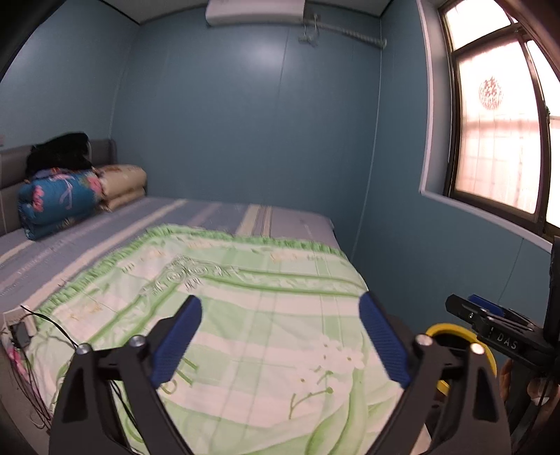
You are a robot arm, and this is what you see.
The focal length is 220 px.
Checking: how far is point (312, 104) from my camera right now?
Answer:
Maybe 1.53 metres.
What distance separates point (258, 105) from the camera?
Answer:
Point (258, 105) sits about 1.56 metres away.
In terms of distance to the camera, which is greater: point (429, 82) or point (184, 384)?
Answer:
Point (429, 82) is further.
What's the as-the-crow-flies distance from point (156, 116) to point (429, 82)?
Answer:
It's about 2.23 metres.
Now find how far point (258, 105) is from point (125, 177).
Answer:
Roughly 1.29 metres.
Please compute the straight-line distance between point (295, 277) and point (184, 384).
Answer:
0.49 metres or so.
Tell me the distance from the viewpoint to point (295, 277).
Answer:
The depth is 0.71 metres.
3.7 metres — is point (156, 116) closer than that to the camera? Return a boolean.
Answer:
true
